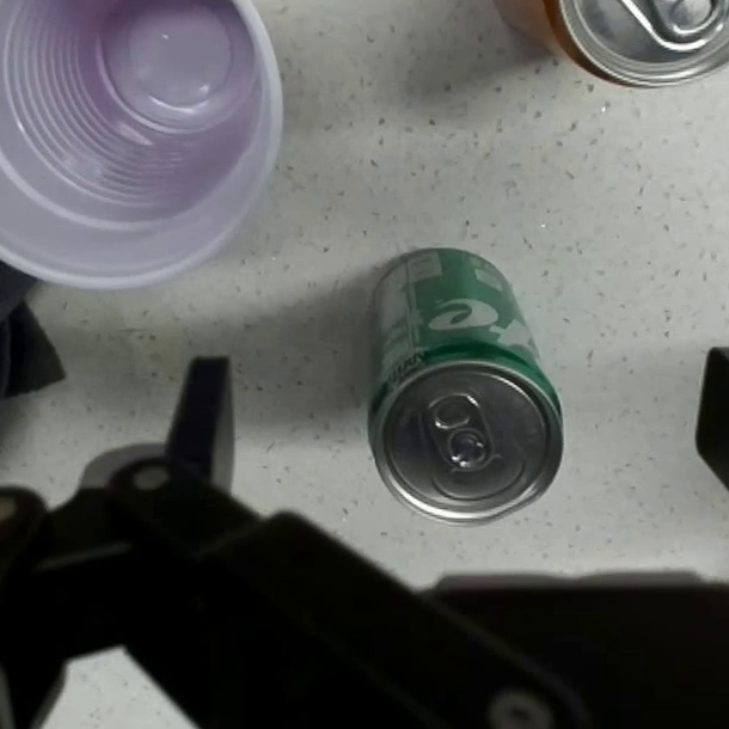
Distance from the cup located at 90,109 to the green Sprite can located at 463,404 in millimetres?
That's roughly 143 mm.
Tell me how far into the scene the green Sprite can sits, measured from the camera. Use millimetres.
Close to 248 mm.
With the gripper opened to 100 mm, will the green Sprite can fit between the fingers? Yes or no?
yes
